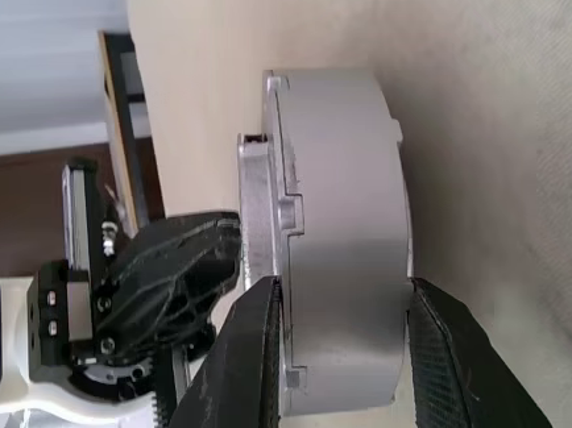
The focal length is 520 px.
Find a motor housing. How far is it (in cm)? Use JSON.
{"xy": [342, 237], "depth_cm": 9.1}
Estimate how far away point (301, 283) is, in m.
0.091
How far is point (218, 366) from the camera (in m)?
0.071
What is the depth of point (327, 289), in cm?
9.1
